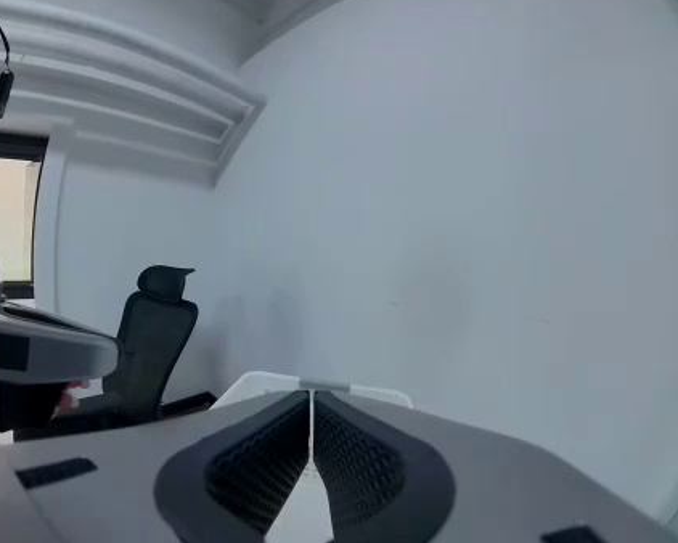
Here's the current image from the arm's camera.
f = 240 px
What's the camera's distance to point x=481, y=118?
Roughly 0.632 meters
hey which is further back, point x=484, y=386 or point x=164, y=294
Point x=164, y=294
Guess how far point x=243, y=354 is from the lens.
Roughly 1.291 meters
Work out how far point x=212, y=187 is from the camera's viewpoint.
Roughly 1.468 meters
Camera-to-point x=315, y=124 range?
Roughly 0.981 meters
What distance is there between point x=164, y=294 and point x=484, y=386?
Roughly 1.255 meters
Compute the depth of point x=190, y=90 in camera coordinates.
Roughly 0.972 meters
